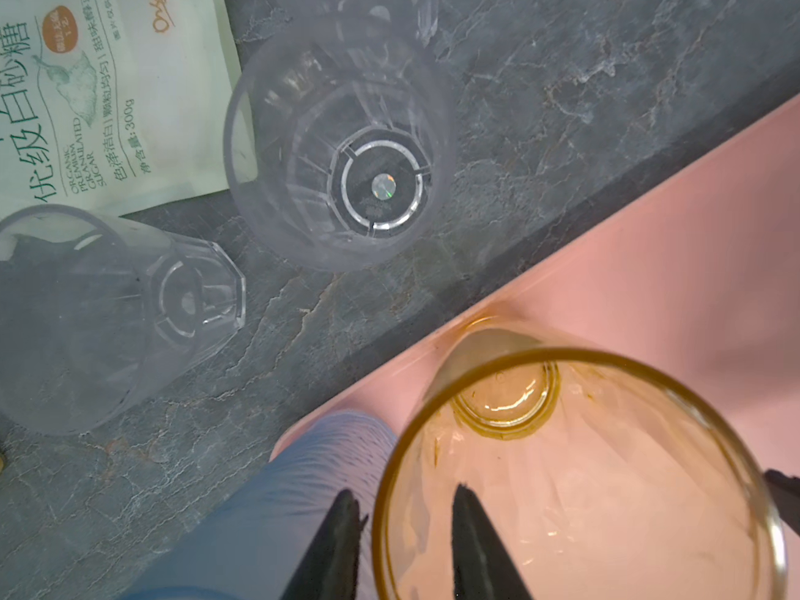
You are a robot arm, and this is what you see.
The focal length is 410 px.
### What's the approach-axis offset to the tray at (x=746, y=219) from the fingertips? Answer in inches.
~5.2 in.

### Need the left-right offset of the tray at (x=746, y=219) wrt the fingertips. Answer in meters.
Right by 0.172 m.

